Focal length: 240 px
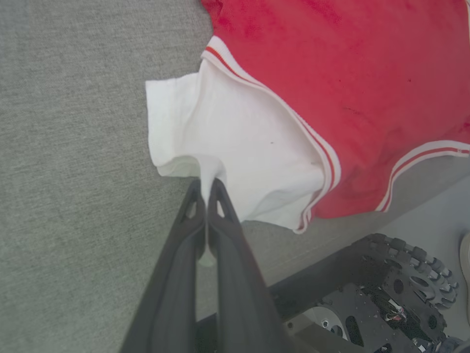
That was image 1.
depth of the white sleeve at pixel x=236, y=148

15.1 cm

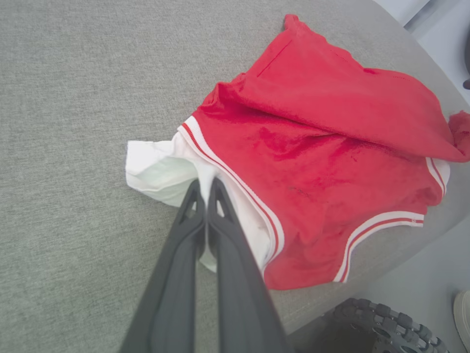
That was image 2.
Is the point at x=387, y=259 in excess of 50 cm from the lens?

no

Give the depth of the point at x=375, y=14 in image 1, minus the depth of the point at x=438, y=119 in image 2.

-9.8 cm

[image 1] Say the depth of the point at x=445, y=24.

24.9 cm

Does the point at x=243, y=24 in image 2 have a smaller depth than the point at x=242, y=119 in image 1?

no

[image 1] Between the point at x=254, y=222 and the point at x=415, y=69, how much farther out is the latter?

5.9 cm

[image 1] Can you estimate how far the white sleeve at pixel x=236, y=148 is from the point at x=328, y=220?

9.9 cm

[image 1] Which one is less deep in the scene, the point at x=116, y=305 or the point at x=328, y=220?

the point at x=116, y=305

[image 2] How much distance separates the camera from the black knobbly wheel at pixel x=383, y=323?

44.1 cm

